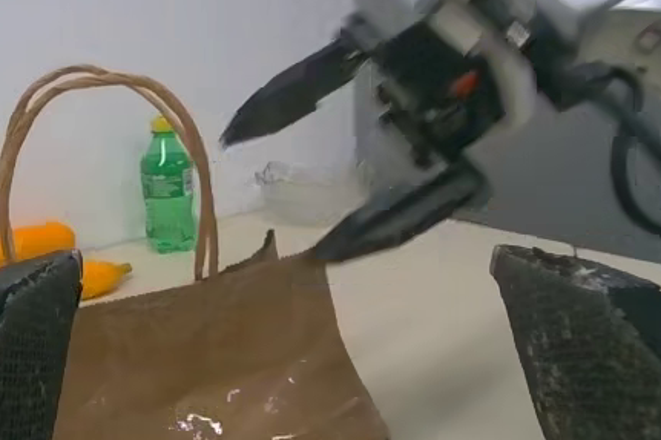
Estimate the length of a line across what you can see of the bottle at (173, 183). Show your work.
Physical size ≈ 5.7 cm
Edges: (143, 185), (192, 183)
Size in pixels = √((192 − 143)² + (185 − 183)²) = 49 px
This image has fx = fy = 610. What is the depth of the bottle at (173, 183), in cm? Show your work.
Distance from the camera = focal length × physical size ÷ size in pixels = 610 × 5.7 ÷ 49 = 71.0 cm
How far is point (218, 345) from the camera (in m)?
0.274
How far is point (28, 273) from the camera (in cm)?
8.5
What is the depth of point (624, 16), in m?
0.239
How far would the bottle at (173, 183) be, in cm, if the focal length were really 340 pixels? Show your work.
Distance from the camera = focal length × physical size ÷ size in pixels = 340 × 5.7 ÷ 49 = 39.6 cm
